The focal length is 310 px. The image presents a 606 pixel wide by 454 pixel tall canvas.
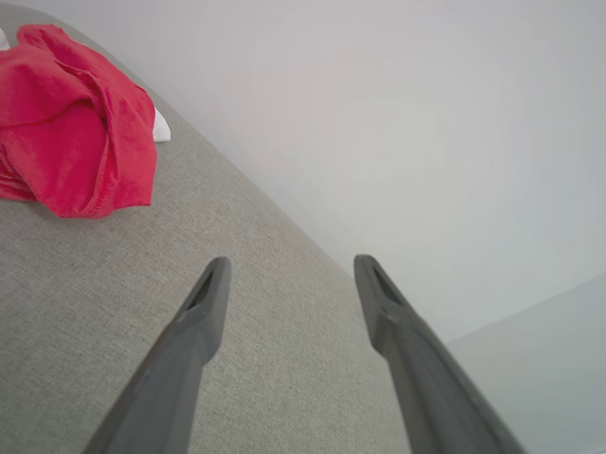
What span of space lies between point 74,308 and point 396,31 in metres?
0.515

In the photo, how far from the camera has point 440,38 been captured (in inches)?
17.83

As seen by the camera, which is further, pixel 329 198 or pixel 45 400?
pixel 329 198

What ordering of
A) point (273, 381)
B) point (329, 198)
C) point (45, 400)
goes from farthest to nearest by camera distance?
point (329, 198)
point (273, 381)
point (45, 400)

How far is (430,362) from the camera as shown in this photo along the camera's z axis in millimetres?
63

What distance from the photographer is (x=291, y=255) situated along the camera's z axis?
1.174 feet

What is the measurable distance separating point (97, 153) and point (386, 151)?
481mm

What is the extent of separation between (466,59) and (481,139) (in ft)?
0.456

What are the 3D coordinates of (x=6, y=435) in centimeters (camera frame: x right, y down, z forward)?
(-13.8, 9.8, 13.4)

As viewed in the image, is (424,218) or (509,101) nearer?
(509,101)

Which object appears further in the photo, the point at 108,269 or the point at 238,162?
the point at 238,162

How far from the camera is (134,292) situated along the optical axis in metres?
0.206

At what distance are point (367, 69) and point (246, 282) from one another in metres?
0.392

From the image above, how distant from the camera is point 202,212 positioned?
0.974 feet

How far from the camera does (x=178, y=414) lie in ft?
0.203

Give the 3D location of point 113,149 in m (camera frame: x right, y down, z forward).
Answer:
(-0.107, -0.044, 0.169)

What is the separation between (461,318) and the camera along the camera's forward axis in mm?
801

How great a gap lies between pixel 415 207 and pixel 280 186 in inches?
10.67

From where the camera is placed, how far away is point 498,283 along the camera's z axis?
2.384 ft

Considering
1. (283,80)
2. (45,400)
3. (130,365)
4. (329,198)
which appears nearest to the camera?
(45,400)

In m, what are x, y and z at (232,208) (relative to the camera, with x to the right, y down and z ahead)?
(-0.076, -0.020, 0.334)

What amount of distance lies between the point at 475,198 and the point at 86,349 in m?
0.643

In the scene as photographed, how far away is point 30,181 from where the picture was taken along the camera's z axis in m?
0.152
